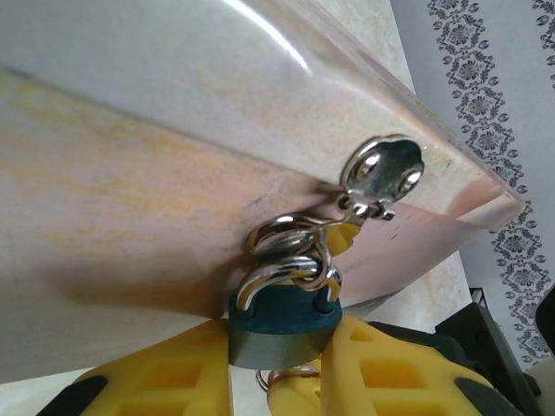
Q1. Can you see the pink tin?
A1. yes

Q2. At which pixel can you see a padlock, and how far away, in inches?
A2. 284,328, 3 inches

Q3. Locate the clasp with one point.
A3. 380,169

